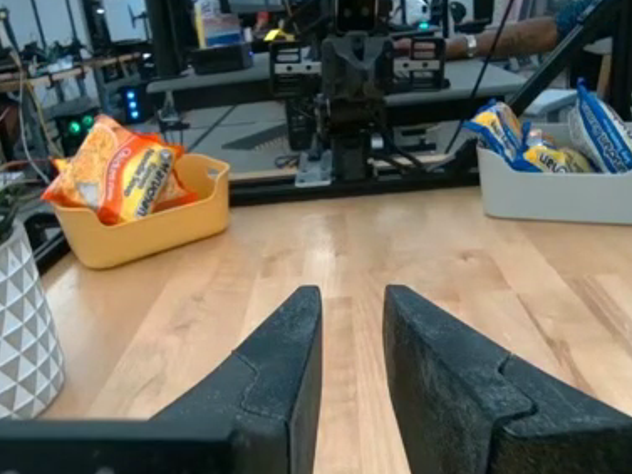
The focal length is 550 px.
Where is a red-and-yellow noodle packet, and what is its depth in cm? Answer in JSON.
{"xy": [118, 180], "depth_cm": 61.0}
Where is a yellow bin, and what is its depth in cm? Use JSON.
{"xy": [106, 245], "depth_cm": 59.2}
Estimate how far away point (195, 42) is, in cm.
120.1
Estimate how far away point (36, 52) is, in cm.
466.4
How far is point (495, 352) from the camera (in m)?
0.076
